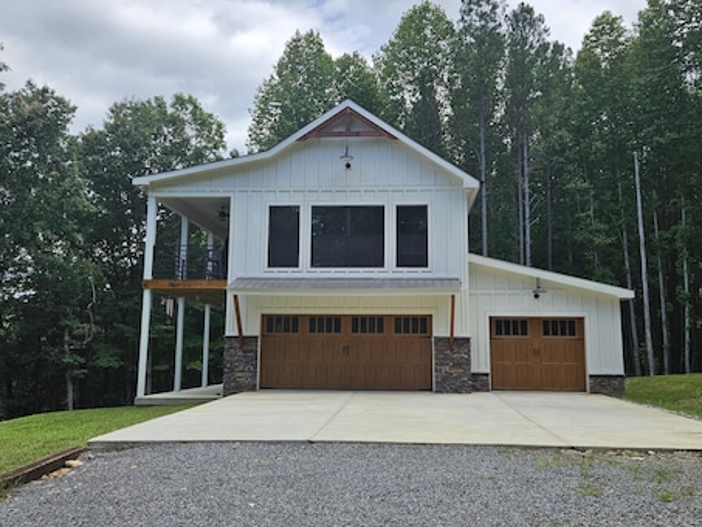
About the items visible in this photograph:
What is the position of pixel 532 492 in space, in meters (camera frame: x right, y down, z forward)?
(1.37, 1.73, 4.51)

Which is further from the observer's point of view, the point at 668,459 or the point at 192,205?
the point at 192,205

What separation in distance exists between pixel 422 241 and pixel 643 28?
1466 centimetres

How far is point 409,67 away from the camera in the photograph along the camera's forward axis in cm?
2686

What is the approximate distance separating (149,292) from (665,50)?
58.4 ft

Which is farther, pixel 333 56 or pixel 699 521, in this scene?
pixel 333 56

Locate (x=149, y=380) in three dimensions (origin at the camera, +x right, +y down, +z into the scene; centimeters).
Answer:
(-741, 431, 2249)

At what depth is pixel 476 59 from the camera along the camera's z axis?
895 inches

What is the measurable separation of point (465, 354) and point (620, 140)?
13.6 m

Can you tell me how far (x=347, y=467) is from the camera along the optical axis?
17.7 ft

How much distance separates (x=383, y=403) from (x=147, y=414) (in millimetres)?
4258

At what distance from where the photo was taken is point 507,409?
9.81 metres

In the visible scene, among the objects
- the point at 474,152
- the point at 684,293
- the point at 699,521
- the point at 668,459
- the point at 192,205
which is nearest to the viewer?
the point at 699,521

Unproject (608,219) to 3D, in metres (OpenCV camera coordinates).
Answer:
(10.37, -1.78, 23.83)

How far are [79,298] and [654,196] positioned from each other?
72.3 ft

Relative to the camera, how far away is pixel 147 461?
5.79 meters

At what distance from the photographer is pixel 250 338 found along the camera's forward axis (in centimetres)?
1369

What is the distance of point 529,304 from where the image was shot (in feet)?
45.6

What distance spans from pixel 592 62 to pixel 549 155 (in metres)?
4.15

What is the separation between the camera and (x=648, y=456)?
5.91 meters

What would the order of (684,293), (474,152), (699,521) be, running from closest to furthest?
(699,521)
(684,293)
(474,152)

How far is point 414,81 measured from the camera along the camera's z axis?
26.7 metres

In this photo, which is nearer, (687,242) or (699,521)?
(699,521)
